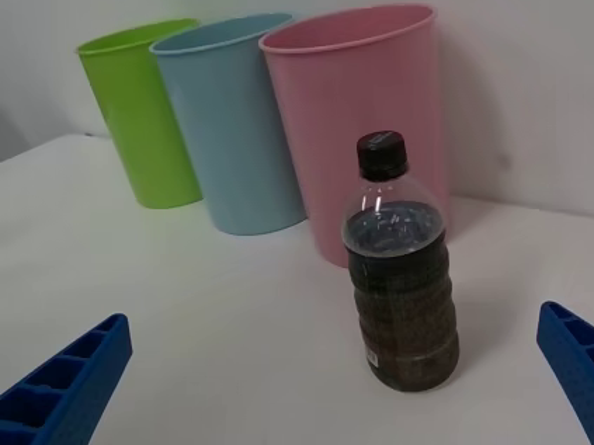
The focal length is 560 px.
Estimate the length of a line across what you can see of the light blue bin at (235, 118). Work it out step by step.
Real size ~ 26.8 cm
Edge pixels: (219, 21), (264, 233)
Size in the image = sqrt((264 - 219)**2 + (233 - 21)**2) = 217 px
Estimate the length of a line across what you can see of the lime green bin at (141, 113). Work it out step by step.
Real size ~ 25.4 cm
Edge pixels: (137, 28), (141, 203)
Size in the image = sqrt((141 - 137)**2 + (203 - 28)**2) = 175 px
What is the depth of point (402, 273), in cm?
35.0
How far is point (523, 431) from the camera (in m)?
0.347
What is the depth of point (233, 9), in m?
0.718
